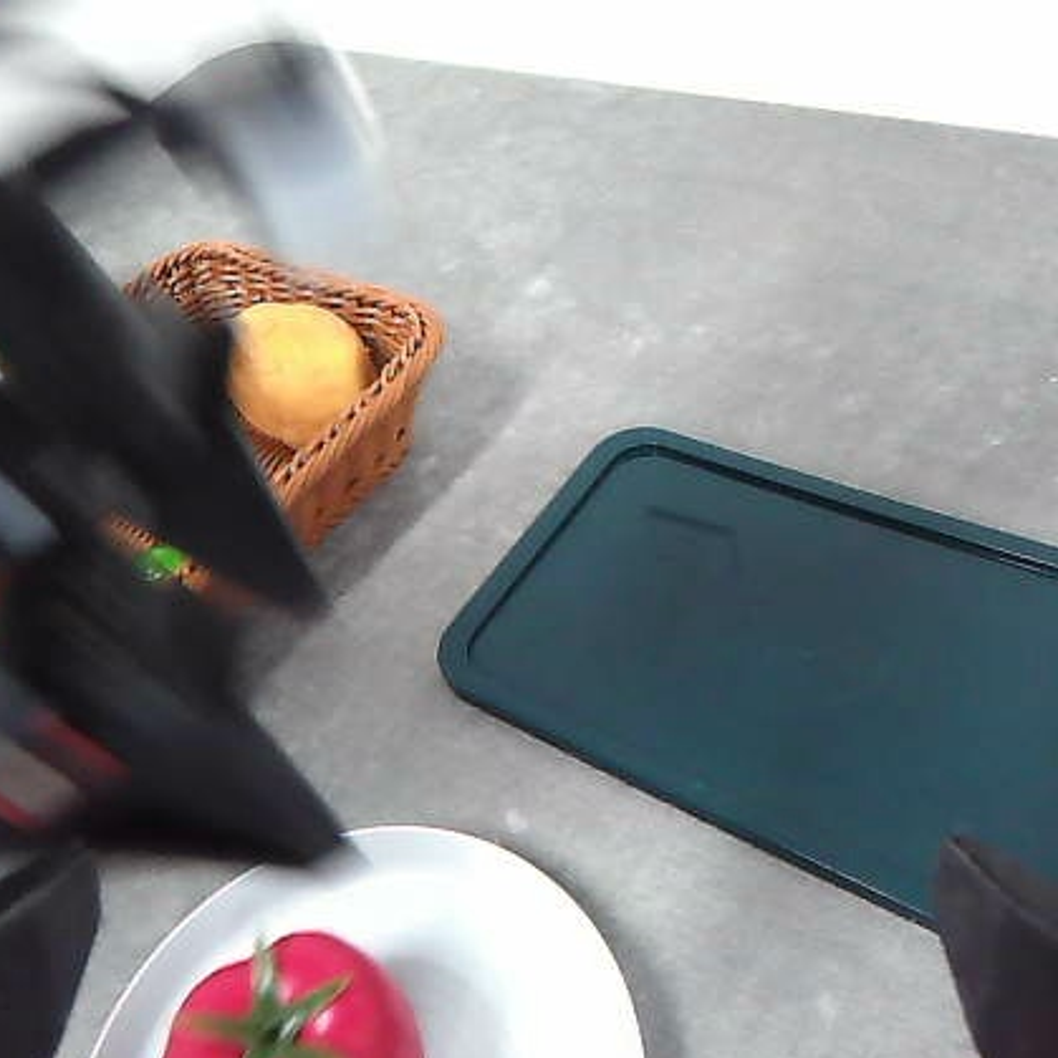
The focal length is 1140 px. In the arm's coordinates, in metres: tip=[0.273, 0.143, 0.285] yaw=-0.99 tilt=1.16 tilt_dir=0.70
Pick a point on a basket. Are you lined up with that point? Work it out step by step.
Basket: at (382, 417)
Going straight down, the gripper lands: below the image
Gap right in the image: about -0.103 m
Gap up in the image: about 0.334 m
Image right, in the arm's axes = (cos(yaw), sin(yaw)) = (cos(-0.99), sin(-0.99)) = (0.549, -0.836)
Image up, in the arm's axes = (-sin(yaw), cos(yaw)) = (0.836, 0.549)
Move = gap right * image right + gap up * image up = -0.103 * (0.549, -0.836) + 0.334 * (0.836, 0.549) = (0.223, 0.269) m
New position = tip + move = (0.273, 0.143) + (0.223, 0.269) = (0.496, 0.412) m
Length of the move = sqrt(0.223^2 + 0.269^2) = 0.349 m
Lined up (within 0.02 m)? 0.349 >= 0.02, so no
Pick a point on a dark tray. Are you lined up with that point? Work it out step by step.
Dark tray: at (849, 670)
Going straight down, the gripper lands: below the image
Gap right in the image: about 0.069 m
Gap up in the image: about 0.214 m
Image right, in the arm's axes = (cos(yaw), sin(yaw)) = (cos(-0.99), sin(-0.99)) = (0.549, -0.836)
Image up, in the arm's axes = (-sin(yaw), cos(yaw)) = (0.836, 0.549)
Move = gap right * image right + gap up * image up = 0.069 * (0.549, -0.836) + 0.214 * (0.836, 0.549) = (0.217, 0.060) m
New position = tip + move = (0.273, 0.143) + (0.217, 0.060) = (0.490, 0.203) m
Length of the move = sqrt(0.217^2 + 0.060^2) = 0.225 m
Lined up (within 0.02 m)? 0.225 >= 0.02, so no
